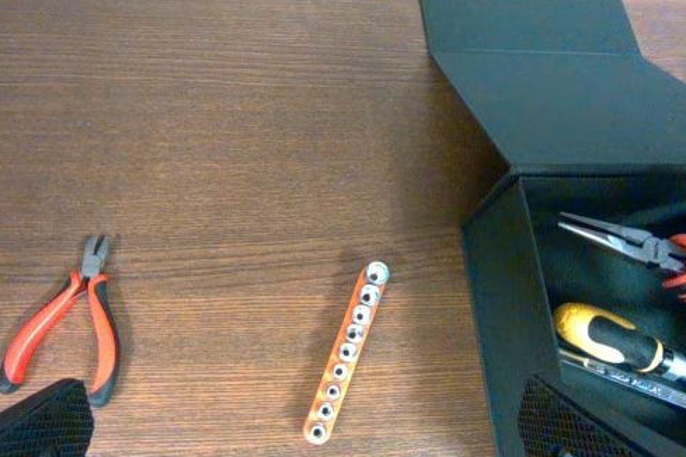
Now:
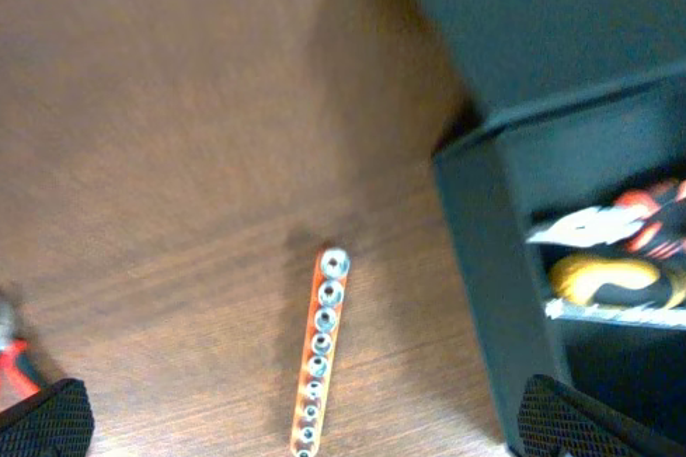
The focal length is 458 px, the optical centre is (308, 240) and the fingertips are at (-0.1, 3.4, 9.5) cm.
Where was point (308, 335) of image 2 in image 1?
[343, 326]
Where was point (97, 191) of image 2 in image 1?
[204, 184]
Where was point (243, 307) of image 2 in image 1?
[292, 300]
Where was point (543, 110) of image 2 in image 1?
[552, 171]
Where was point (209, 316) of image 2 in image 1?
[263, 300]
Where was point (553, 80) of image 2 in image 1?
[561, 152]
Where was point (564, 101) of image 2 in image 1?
[569, 168]
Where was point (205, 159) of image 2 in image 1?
[292, 184]
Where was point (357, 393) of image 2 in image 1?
[371, 399]
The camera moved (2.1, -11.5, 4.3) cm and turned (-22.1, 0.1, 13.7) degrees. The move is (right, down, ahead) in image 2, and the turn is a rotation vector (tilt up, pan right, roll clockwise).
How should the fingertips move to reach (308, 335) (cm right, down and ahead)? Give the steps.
In image 1: (343, 326)
Lens distortion: small
Without the rotation = (343, 326) rotated by (22.1, -0.1, -13.7) degrees = (341, 138)
Shift in y = 138 − 335 = -197 px
Pixels from centre = 138 − 240 = -102 px
Depth = (focal length × move down − pixels from centre × move ahead) / shift = (458 × (-11.5) − (-102) × 4.3) / (-197) = (-5267 − (-438.6)) / (-197) = -4828.4 / (-197) = 24.5 cm
Right of the camera = (x − centre x) × depth / focal length = (308 − 308) × 24.5 / 458 = 0.0 cm
Down from the camera = (y − centre y) × depth / focal length = (335 − 240) × 24.5 / 458 = 5.1 cm
From the fingertips = (right, down, depth) − fingertips = (0.0, 5.1, 24.5) − (-0.1, 3.4, 9.5) = (0.1, 1.7, 15.0) cm
Would closing now pinch that exact spot? no
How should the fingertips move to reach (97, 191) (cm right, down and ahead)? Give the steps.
In image 1: (204, 184)
Lens distortion: small
Without the rotation = (204, 184) rotated by (22.1, -0.1, -13.7) degrees = (156, 19)
Shift in y = 19 − 191 = -172 px
Pixels from centre = 19 − 240 = -221 px
Depth = (focal length × move down − pixels from centre × move ahead) / shift = (458 × (-11.5) − (-221) × 4.3) / (-172) = (-5267 − (-950.3)) / (-172) = -4316.7 / (-172) = 25.1 cm
Right of the camera = (x − centre x) × depth / focal length = (97 − 308) × 25.1 / 458 = -11.6 cm
Down from the camera = (y − centre y) × depth / focal length = (191 − 240) × 25.1 / 458 = -2.7 cm
From the fingertips = (right, down, depth) − fingertips = (-11.6, -2.7, 25.1) − (-0.1, 3.4, 9.5) = (-11.5, -6.1, 15.6) cm
Would closing now pinch that exact spot? no
